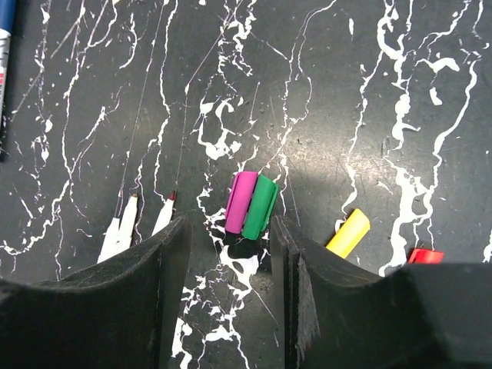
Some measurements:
[request] How wide does the hand have to open to take the magenta-purple cap, in millimetres? No need to be exact.
[reply] 14 mm
[request] Depth reading at the white pen near 164,217?
(A) 207 mm (B) 331 mm
[reply] A
[request] Checking: how far is the magenta-purple cap from my camera right now?
(A) 195 mm (B) 454 mm (C) 128 mm (D) 298 mm
[reply] A
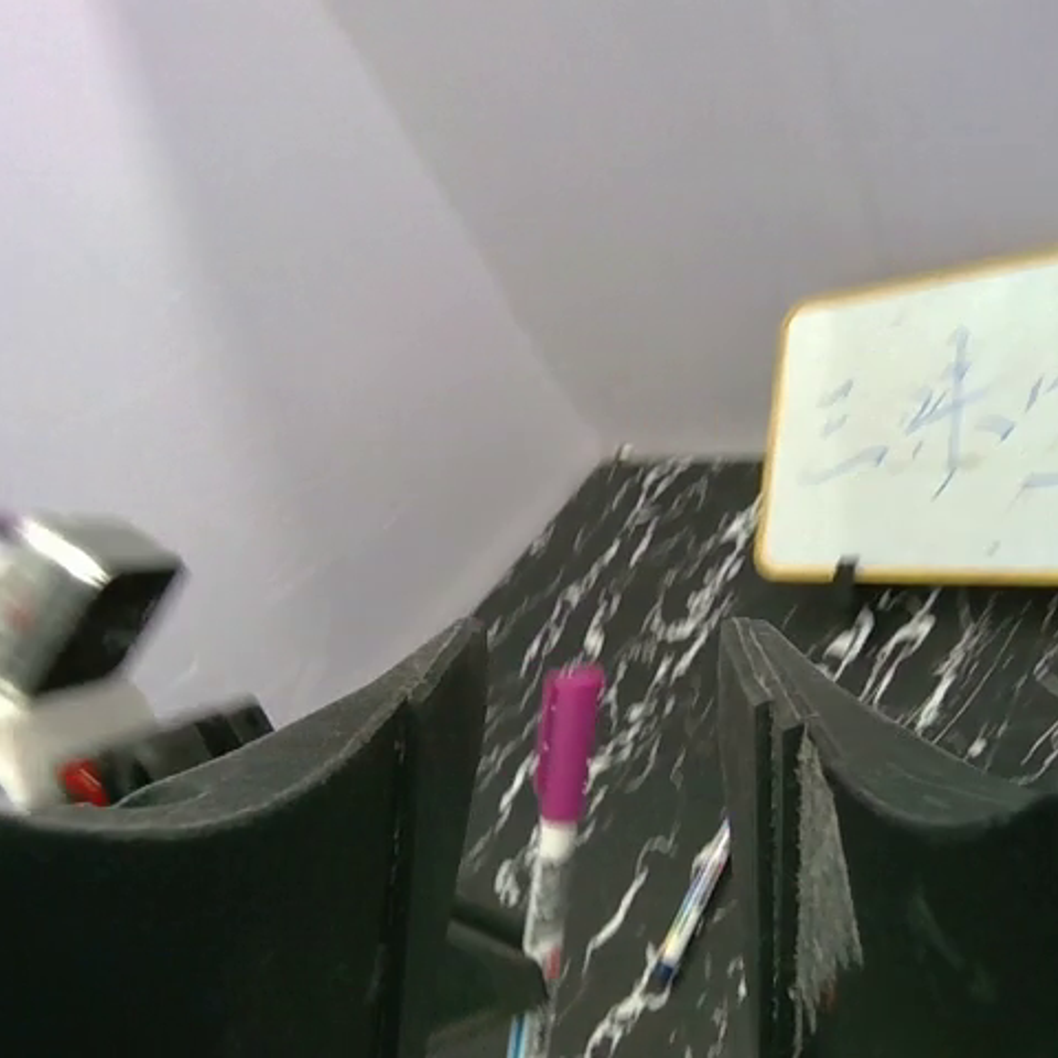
[request] How wide does the hand have to open to take the purple cap?
(A) 14 mm (B) 27 mm (C) 52 mm
[reply] A
[request] Depth reading at the purple cap?
(A) 470 mm (B) 227 mm (C) 974 mm
[reply] B
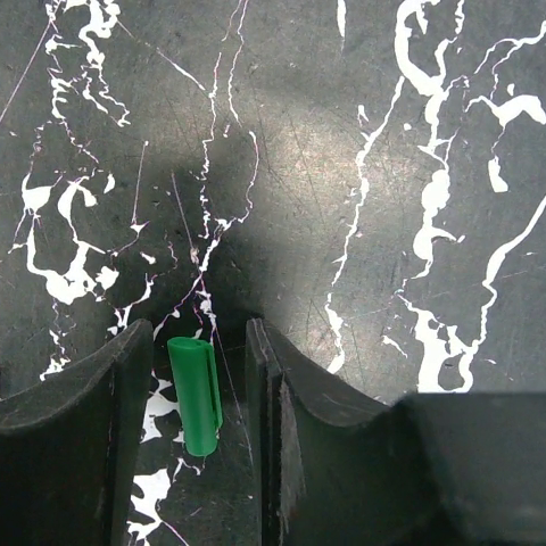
[request] How wide does the hand have to open to take the green cap, in millimetres? No need to be exact.
[reply] 14 mm
[request] Depth reading at the green cap?
(A) 144 mm (B) 36 mm (C) 18 mm (D) 72 mm
[reply] A
